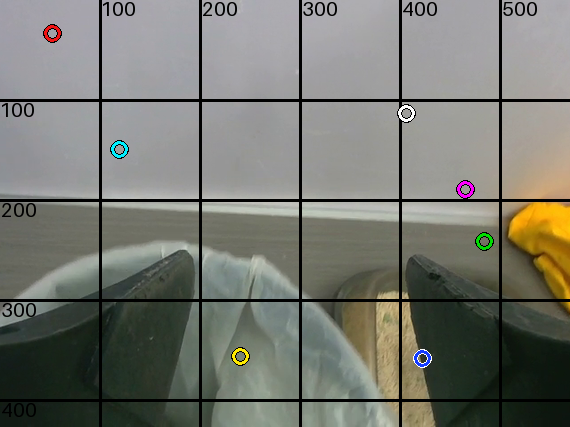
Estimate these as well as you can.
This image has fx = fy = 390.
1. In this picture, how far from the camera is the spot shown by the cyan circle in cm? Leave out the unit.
49.4
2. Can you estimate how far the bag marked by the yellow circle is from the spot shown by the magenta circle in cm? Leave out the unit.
49.9
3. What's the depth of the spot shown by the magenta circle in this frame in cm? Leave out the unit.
60.7
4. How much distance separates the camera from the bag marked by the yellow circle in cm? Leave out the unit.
24.8
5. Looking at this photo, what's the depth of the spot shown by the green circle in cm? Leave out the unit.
62.7
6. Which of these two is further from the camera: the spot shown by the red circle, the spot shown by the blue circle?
spot shown by the red circle
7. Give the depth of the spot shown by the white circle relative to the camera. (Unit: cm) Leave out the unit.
47.4
